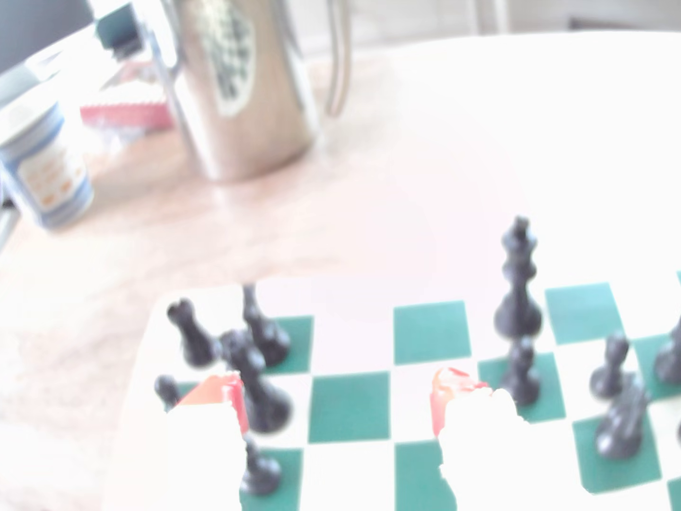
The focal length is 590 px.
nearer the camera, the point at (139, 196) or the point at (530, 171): point at (530, 171)
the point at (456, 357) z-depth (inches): 10
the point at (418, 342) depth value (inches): 11
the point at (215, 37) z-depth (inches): 13
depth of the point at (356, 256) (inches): 13
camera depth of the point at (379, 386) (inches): 10
